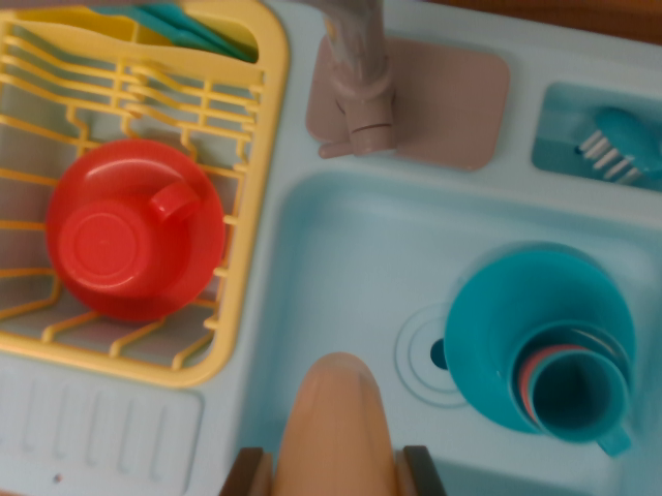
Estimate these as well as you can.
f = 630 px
Turning the camera which way, right or left, would fail to move the red plastic cup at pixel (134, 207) toward the centre of the frame?
[A] left
[B] right
B
Which sideways nudge to the round white drain is the risky one with the red plastic cup nearby, left or right from the camera's view?
[A] right
[B] left
B
